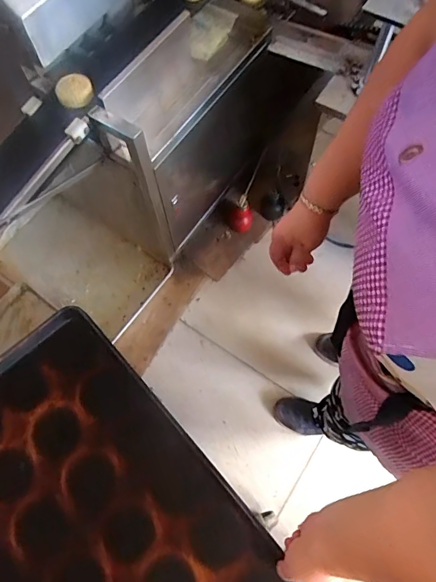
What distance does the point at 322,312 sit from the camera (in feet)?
4.59

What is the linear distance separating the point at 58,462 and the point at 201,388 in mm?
683

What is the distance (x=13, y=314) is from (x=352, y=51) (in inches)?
51.41

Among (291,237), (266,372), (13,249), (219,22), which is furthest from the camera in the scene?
(13,249)

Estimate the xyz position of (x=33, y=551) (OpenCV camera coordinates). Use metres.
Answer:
(-0.273, 0.385, 0.604)

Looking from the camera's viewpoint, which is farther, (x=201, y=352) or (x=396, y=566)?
(x=201, y=352)

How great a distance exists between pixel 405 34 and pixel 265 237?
1.08m

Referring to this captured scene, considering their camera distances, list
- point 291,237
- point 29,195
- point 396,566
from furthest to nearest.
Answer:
point 29,195
point 291,237
point 396,566

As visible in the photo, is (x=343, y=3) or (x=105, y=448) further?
(x=343, y=3)

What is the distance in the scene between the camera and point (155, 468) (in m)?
0.64

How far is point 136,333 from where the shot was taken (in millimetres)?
1392

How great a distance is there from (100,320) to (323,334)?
2.506ft

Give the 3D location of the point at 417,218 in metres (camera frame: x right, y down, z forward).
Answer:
(0.127, -0.046, 0.264)

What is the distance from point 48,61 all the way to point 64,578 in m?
0.91

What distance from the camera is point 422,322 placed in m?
0.25

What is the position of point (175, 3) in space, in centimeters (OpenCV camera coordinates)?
(-10.3, -69.8, 100.0)

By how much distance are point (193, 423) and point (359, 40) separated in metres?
1.11

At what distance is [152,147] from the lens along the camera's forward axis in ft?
3.05

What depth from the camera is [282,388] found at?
132.3 cm

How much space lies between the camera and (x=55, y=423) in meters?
0.68

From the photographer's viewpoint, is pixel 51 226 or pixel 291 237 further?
pixel 51 226

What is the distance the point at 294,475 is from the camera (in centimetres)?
123.0

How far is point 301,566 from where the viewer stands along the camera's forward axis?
49.8 centimetres
